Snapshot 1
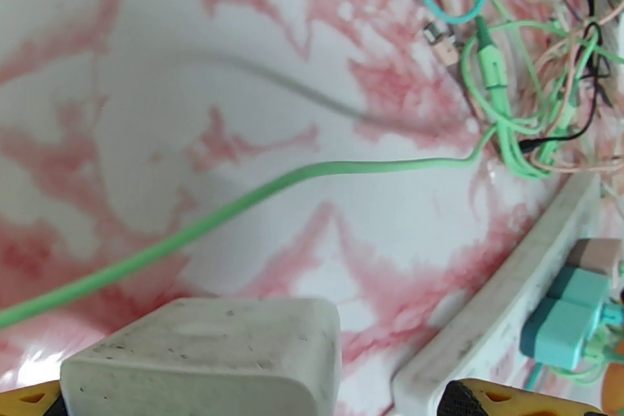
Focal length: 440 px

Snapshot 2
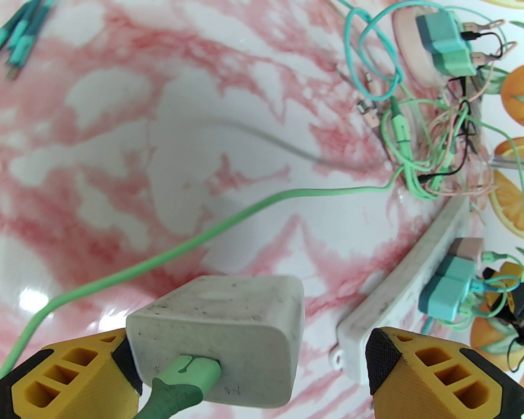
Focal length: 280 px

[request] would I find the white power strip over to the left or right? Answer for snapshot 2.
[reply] Right.
